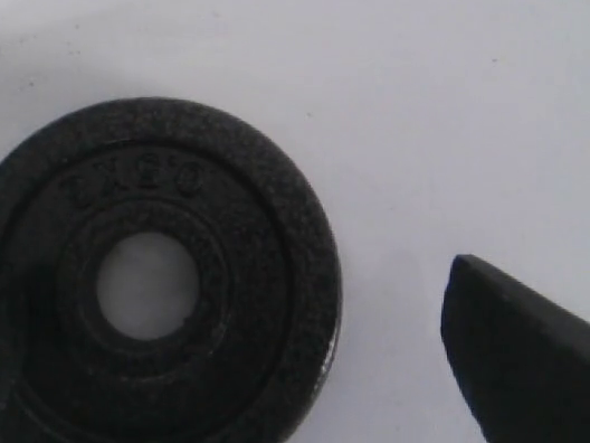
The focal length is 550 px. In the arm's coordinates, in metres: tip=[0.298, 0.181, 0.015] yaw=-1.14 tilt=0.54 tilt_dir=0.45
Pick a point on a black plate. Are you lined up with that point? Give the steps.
Black plate: at (244, 187)
Going straight down, the gripper lands at: (237, 305)
Gap right in the image ≈ 0.001 m
Gap up in the image ≈ 0.025 m
Image right, in the arm's axes = (cos(yaw), sin(yaw)) = (cos(-1.14), sin(-1.14)) = (0.418, -0.909)
Image up, in the arm's axes = (-sin(yaw), cos(yaw)) = (0.909, 0.418)
Move = gap right × image right + gap up × image up = 0.001 × (0.418, -0.909) + 0.025 × (0.909, 0.418) = (0.023, 0.010) m
New position = tip + move = (0.298, 0.181) + (0.023, 0.010) = (0.321, 0.191) m
Distance to move = √(0.023² + 0.010²) = 0.025 m
Lined up (within 0.02 m)? 0.025 ≥ 0.02, so no
